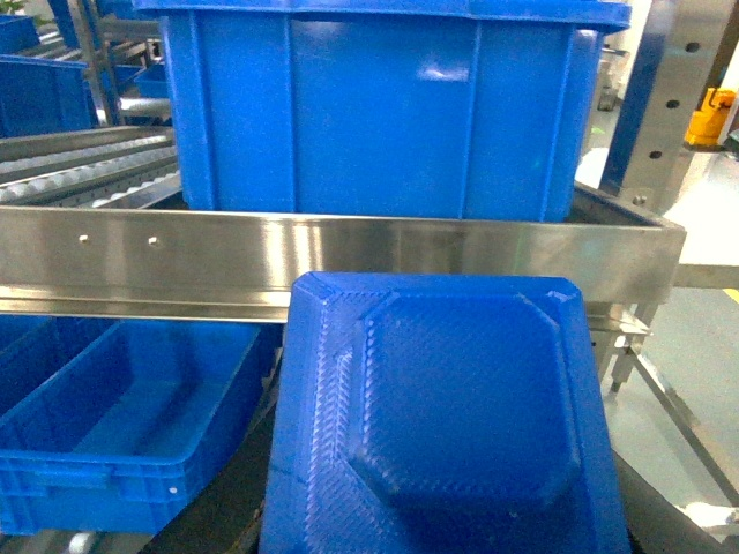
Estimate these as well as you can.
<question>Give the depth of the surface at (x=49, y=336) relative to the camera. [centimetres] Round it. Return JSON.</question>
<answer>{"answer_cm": 101}</answer>
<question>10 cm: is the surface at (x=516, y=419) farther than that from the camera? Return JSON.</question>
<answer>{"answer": false}</answer>
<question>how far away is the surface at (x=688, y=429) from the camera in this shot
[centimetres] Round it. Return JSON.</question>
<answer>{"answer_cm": 118}</answer>
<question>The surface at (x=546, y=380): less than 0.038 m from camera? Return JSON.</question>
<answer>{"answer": false}</answer>
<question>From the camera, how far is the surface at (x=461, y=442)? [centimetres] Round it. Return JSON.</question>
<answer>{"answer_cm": 6}</answer>
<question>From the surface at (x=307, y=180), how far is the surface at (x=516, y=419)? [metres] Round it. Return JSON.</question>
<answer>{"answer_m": 0.33}</answer>
